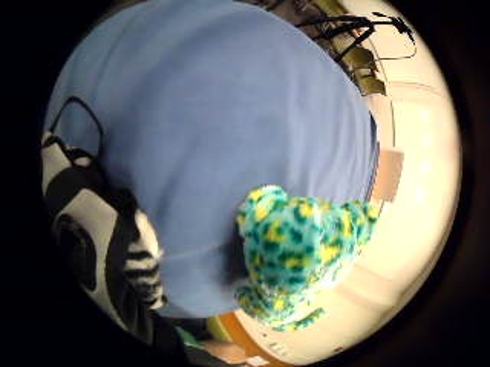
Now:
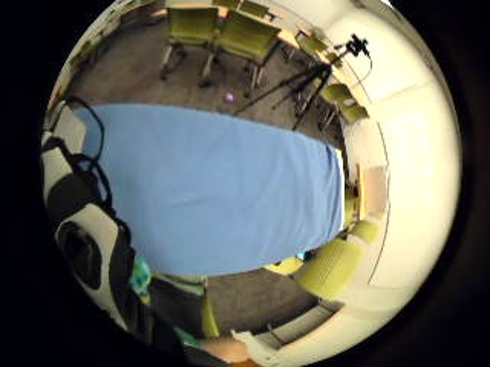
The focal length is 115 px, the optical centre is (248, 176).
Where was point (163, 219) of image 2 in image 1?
out of view
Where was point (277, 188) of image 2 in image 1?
[352, 175]
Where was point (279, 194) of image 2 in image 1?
[350, 187]
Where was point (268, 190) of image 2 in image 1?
[344, 180]
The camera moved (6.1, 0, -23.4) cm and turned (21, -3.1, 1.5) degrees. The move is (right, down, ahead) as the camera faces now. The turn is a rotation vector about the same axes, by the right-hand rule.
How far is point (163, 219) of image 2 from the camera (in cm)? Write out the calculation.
Same point in image 1: out of view, so can't triangulate
Depth ≈ 21.7 cm
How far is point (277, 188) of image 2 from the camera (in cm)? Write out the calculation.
Same point in image 1: (352, 175)
Lens distortion: too large to triangulate
Depth ≈ 34.4 cm
